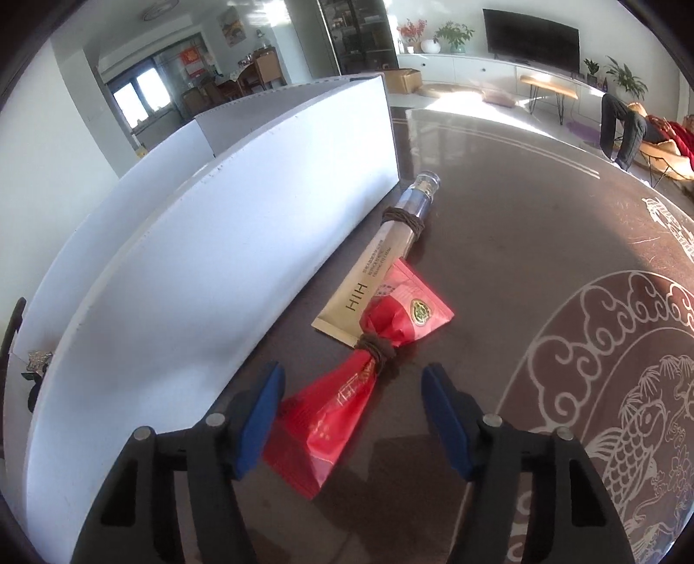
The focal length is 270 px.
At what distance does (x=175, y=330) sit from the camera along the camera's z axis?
9.6 centimetres

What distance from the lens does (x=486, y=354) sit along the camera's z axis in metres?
0.121

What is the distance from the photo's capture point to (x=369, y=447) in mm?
110

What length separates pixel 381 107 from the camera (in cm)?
14.6

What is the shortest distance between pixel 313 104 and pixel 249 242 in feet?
0.253

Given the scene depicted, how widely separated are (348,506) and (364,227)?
17.5 cm

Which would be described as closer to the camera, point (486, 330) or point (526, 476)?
point (526, 476)

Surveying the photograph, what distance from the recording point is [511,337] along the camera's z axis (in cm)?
12.2

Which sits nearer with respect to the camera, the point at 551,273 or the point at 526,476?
the point at 526,476

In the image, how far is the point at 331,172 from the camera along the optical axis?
0.139 metres

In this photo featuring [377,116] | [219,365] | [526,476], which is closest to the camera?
[526,476]

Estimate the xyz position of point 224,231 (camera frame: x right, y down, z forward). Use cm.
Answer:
(-5.3, -2.8, 10.1)

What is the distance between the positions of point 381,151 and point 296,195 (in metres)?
0.084

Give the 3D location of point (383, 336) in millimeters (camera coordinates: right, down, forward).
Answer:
(14, 16, 114)

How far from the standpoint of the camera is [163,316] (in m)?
0.089

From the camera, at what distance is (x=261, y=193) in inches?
4.27

